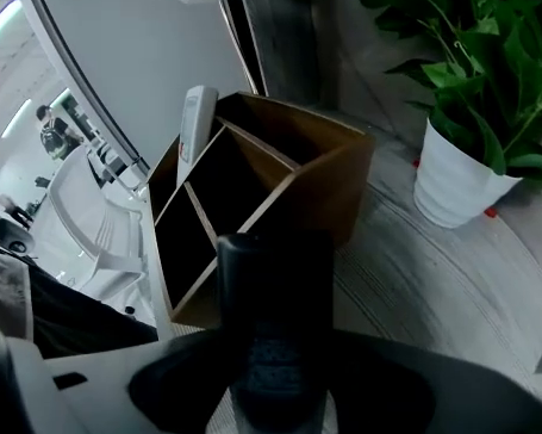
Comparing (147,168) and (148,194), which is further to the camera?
(147,168)

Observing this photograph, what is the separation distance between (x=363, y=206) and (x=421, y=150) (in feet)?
0.609

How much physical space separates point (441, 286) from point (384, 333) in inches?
3.02

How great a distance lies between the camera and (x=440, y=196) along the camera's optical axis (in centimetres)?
13.8

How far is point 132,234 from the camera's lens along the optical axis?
0.875m

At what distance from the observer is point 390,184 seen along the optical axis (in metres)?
0.216

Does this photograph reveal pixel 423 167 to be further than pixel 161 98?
No

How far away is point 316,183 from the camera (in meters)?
0.090

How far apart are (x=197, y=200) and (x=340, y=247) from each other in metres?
0.142

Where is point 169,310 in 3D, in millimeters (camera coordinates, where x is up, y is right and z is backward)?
(-59, -67, -99)

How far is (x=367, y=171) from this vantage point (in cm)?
11.2

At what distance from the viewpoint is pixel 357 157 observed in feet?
0.314

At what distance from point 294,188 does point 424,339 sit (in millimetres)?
165

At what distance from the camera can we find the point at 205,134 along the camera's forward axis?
0.155 meters

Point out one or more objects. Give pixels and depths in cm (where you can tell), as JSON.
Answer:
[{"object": "dark slim remote control", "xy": [276, 302]}, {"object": "white remote control", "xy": [193, 123], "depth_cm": 15.0}, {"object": "white pot", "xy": [460, 172]}, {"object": "brown wooden divided box", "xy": [249, 200]}]

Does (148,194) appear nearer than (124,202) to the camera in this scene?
Yes

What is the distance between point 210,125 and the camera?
154 mm

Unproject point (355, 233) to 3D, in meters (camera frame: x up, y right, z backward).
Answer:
(-0.016, 0.092, -0.183)
